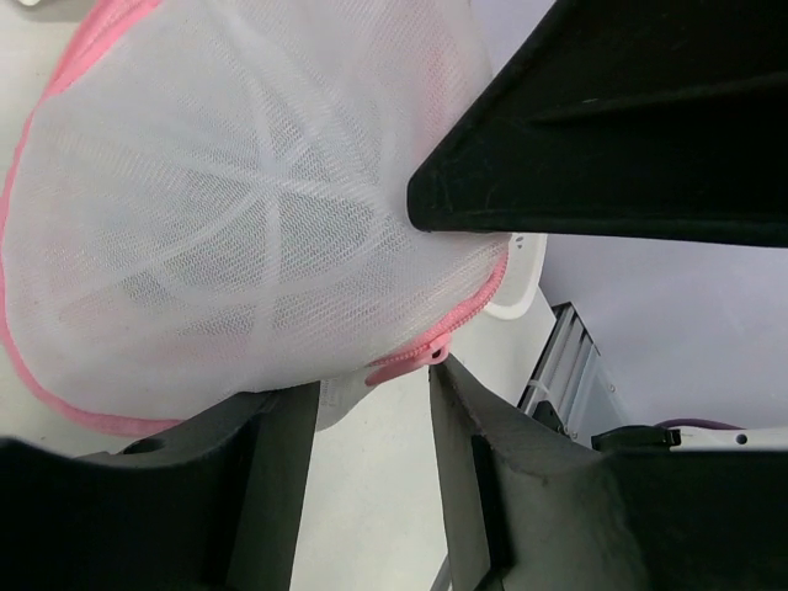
fingertip distance (the laundry bag near column 212, row 243) (inches): 2
